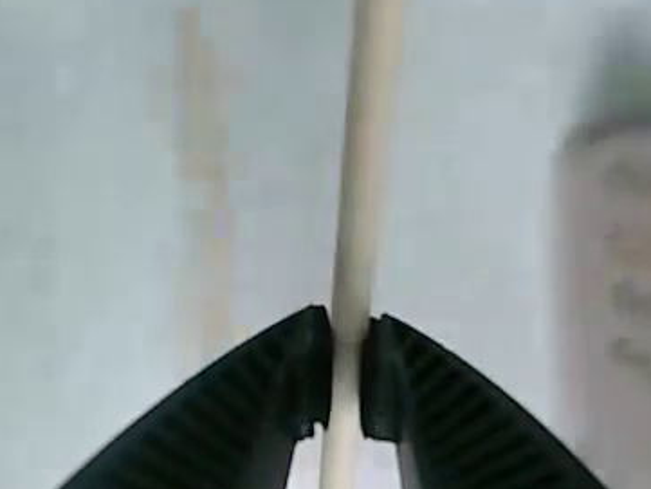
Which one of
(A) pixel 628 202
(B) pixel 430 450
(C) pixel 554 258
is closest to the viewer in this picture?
(B) pixel 430 450

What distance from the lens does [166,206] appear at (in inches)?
8.49

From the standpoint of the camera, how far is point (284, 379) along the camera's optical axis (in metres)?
0.12

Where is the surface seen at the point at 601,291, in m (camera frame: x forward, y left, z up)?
(0.219, -0.076, -0.013)

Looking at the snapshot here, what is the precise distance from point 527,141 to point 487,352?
0.206 ft

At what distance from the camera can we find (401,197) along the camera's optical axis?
0.22 metres

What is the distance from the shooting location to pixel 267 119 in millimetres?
214

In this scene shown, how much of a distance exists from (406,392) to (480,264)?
4.73 inches

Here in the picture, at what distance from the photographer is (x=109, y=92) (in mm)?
208

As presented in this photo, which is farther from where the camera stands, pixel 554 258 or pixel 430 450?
pixel 554 258

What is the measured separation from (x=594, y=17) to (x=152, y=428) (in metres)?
0.17

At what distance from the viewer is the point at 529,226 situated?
230 mm

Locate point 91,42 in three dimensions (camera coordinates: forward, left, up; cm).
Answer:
(20.5, 5.7, 4.9)

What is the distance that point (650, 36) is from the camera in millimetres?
225

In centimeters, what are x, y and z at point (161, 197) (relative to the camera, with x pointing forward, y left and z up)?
(21.5, 4.2, 1.2)

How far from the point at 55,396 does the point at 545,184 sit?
0.15 m

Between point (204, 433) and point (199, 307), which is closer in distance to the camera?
point (204, 433)

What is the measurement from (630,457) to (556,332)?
0.138 feet

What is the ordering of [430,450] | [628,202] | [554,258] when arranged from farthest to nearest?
[554,258], [628,202], [430,450]

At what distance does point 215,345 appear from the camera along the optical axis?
0.739ft

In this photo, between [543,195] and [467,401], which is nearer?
[467,401]

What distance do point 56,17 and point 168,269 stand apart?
6.8 centimetres

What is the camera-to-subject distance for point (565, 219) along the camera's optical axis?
230 mm
